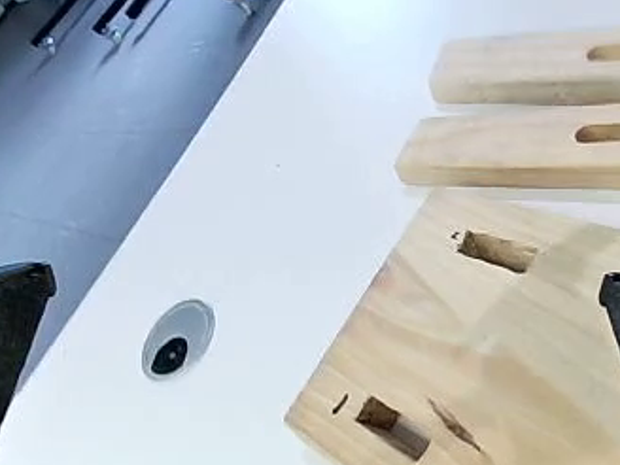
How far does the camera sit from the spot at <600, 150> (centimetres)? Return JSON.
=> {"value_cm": 25}
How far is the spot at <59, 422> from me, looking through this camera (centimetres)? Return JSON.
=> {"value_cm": 40}
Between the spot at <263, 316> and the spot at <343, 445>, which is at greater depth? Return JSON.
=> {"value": "spot at <263, 316>"}
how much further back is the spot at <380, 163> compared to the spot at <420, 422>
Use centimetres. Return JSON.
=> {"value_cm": 14}
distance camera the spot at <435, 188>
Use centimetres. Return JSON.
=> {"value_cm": 32}
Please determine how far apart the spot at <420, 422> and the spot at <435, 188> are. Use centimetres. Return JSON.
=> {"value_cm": 14}
